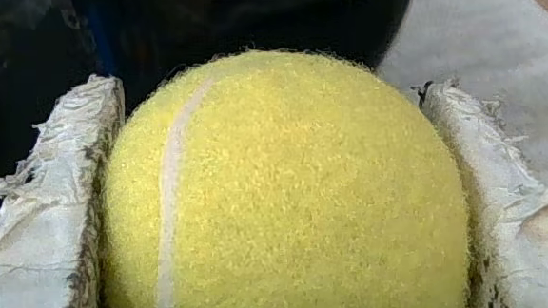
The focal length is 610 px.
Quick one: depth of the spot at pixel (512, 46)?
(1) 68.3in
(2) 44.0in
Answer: 2
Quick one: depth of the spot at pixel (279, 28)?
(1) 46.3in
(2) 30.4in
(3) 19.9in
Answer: 3
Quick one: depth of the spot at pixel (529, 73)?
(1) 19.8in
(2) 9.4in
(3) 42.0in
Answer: 3
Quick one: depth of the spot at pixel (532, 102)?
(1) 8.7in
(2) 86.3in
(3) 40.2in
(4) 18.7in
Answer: 3
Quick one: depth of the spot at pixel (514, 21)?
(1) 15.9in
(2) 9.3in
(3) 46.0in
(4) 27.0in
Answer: 3
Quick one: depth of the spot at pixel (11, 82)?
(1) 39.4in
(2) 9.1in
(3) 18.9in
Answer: 3
